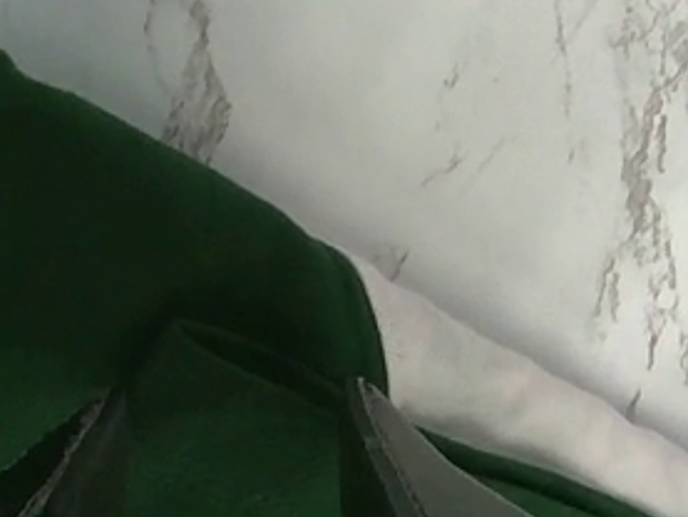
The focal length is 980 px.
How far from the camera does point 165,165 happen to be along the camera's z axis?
5.60 inches

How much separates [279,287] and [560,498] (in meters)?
0.073

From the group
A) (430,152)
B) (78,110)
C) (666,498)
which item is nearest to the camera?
(78,110)

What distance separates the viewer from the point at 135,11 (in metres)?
0.156

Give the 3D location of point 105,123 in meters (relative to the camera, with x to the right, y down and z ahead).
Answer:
(-0.034, -0.019, 0.137)

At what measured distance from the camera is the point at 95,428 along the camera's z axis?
0.386 feet

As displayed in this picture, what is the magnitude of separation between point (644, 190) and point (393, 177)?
57mm

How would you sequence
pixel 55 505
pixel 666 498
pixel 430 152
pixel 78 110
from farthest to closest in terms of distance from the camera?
1. pixel 666 498
2. pixel 430 152
3. pixel 78 110
4. pixel 55 505

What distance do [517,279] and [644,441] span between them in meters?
0.043

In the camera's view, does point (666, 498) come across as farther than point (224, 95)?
Yes

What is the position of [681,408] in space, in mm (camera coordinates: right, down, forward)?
(75, 34, 226)

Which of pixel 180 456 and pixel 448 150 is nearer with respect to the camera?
pixel 180 456

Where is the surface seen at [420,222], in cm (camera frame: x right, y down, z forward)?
(1.4, -0.7, 18.7)

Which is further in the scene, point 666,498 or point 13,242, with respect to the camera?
point 666,498

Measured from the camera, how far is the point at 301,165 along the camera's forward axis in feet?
0.572

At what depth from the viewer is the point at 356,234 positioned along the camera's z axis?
0.182m

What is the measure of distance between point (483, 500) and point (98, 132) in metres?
0.074

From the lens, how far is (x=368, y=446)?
0.116 meters

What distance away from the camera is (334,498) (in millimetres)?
169

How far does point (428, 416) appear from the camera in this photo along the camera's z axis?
0.171 m

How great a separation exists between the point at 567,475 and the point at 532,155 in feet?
0.203

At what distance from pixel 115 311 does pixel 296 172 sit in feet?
0.152

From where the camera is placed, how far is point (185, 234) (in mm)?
145
